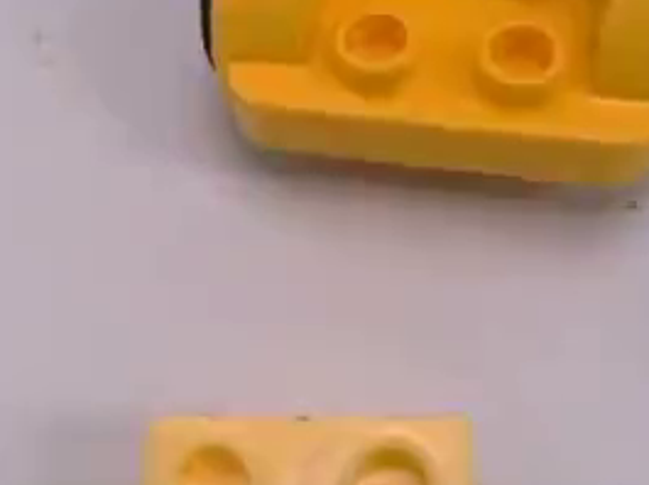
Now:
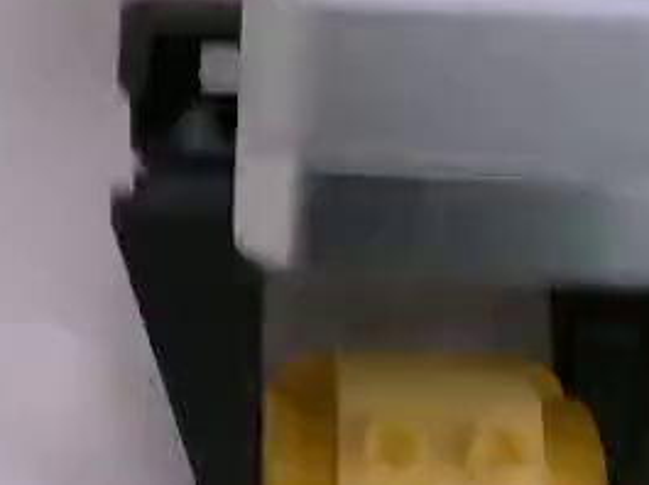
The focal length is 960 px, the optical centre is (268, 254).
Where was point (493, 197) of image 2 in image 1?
moved
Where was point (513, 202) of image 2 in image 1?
moved
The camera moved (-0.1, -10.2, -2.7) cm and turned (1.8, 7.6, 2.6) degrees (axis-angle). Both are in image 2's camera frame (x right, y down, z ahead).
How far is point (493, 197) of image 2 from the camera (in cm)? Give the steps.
Same point in image 1: it moved, so can't triangulate
Depth: about 9.7 cm
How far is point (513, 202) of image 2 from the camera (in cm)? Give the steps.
Same point in image 1: it moved, so can't triangulate
Depth: about 9.7 cm
